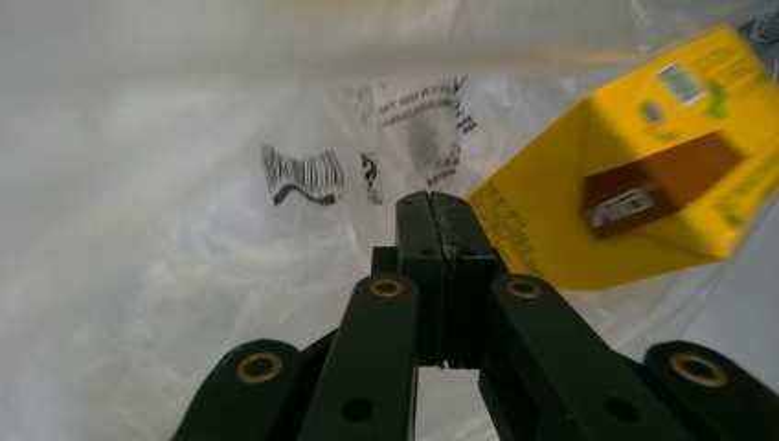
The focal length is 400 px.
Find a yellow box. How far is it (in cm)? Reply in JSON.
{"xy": [623, 201], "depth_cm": 8.3}
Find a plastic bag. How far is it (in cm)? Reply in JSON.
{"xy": [169, 263], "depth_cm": 14.7}
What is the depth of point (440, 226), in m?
0.096
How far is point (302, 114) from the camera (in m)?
0.181
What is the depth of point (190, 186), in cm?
15.8
